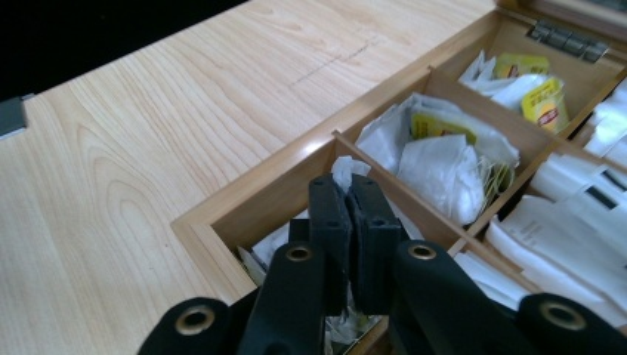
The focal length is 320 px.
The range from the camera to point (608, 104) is 16.3 centimeters.
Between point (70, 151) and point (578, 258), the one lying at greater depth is point (70, 151).
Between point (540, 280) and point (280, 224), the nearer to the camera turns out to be point (540, 280).
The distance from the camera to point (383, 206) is 8.5 centimeters.
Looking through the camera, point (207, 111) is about 26.7 centimeters away.
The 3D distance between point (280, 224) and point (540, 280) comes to 10.5 centimeters.
